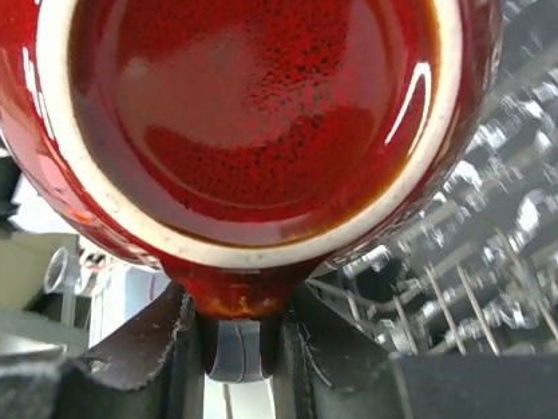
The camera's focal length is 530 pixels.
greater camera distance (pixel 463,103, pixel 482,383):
Pixel 463,103
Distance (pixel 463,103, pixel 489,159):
0.426 m
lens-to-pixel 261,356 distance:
0.114 m
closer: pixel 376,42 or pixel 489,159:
Pixel 376,42
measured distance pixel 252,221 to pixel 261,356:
0.036 m
